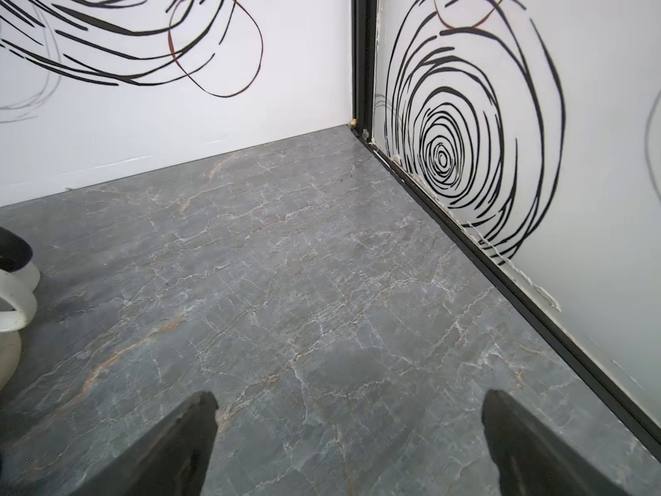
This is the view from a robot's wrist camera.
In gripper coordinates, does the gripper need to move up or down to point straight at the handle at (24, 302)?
Down.
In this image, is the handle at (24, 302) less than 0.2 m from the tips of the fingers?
Nope.
